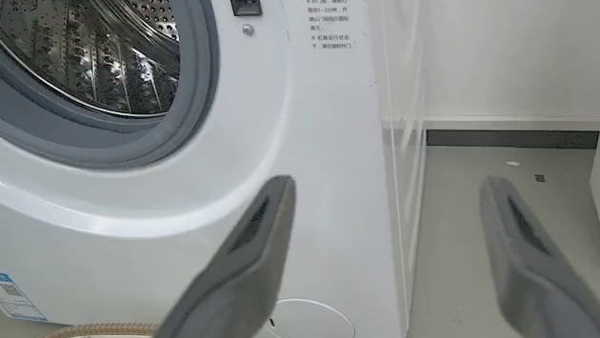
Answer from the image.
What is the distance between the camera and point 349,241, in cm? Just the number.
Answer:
46.8
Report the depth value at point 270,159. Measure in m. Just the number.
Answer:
0.433
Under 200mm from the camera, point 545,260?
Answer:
yes
